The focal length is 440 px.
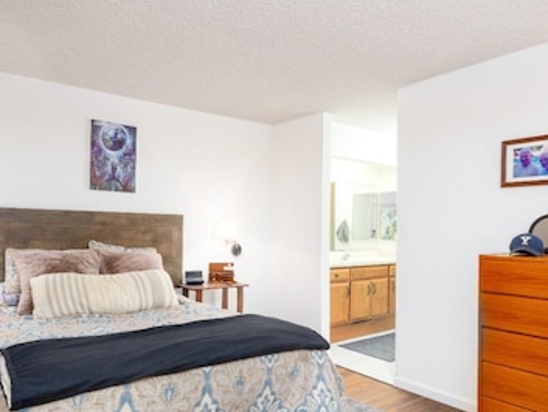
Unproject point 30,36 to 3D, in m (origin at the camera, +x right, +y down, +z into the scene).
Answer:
(-1.48, -1.02, 2.66)

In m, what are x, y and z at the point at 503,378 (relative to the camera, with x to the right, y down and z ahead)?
(1.28, 0.97, 2.46)

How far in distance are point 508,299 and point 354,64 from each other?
71.0 inches

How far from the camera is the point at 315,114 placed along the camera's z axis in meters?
4.46

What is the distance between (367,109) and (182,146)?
1.80m

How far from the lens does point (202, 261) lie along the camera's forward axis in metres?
4.32

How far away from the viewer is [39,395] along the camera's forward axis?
1.40m

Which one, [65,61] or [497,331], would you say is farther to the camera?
[65,61]

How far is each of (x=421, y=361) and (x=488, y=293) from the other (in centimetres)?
109

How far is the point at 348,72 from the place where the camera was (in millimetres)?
3304

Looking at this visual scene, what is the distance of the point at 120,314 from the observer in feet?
8.83

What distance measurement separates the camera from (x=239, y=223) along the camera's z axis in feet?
15.1

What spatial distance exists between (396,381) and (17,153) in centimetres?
349

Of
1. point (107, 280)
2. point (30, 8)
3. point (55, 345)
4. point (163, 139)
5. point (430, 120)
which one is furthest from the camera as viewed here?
point (163, 139)

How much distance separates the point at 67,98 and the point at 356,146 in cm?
294

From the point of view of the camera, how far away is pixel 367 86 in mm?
3629

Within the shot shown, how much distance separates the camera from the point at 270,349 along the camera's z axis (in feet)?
6.67

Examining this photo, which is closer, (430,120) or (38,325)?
(38,325)

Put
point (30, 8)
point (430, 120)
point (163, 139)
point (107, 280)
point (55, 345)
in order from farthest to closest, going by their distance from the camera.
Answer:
point (163, 139)
point (430, 120)
point (107, 280)
point (30, 8)
point (55, 345)

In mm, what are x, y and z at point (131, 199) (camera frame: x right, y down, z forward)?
(-1282, -45, 3860)

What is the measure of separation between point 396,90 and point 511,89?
2.98 ft

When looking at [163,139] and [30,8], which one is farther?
[163,139]

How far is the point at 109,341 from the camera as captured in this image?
195 centimetres
